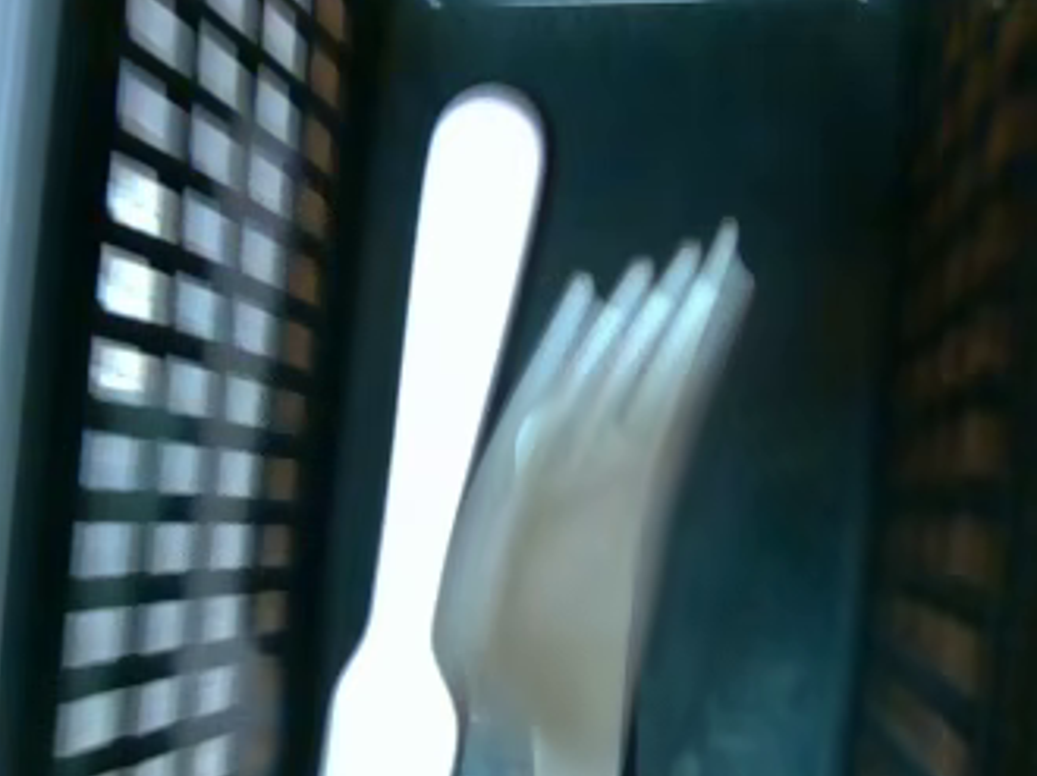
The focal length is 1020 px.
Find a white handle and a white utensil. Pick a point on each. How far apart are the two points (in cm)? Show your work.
White handle: pixel (482, 180), depth ≈ 18.7 cm
White utensil: pixel (391, 739), depth ≈ 18.6 cm
Offset in the image plane ≈ 10.4 cm
Depth offset = 18.7 − 18.6 = 0.1 cm
Total distance = √(offset in the image plane² + depth offset²) = √(10.4² + 0.1²) = 10.4 cm
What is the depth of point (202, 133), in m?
0.152
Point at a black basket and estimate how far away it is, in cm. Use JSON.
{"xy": [872, 111], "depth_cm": 17.6}
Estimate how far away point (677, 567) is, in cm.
17.8
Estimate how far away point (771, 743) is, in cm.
17.7
